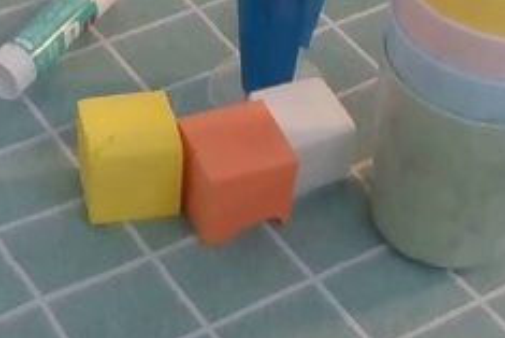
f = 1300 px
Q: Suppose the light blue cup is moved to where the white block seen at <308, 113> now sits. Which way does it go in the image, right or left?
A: Left
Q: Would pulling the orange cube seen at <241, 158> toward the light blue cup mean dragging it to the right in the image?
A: Yes
